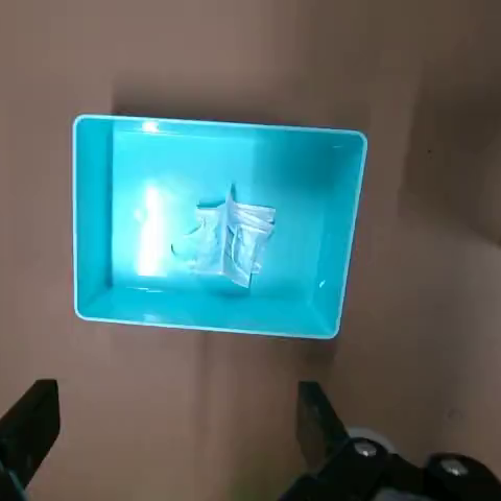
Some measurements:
Prompt: In this picture, the mask seen at (227, 240) is left of the gripper or right? Use a full sentence.
Response: To line up with the mask seen at (227, 240), the gripper must shift right.

Prompt: Tell me whether the mask seen at (227, 240) is above or below the gripper axis in the wrist view, and how far. Use a full sentence.
Response: Seen from the wrist camera, the mask seen at (227, 240) sits off the gripper axis vertically, at 20 mm up.

Prompt: After a 800 mm push forward along its pointing axis, is the end effector still shy of the mask seen at (227, 240)? Yes or no?
Response: No.

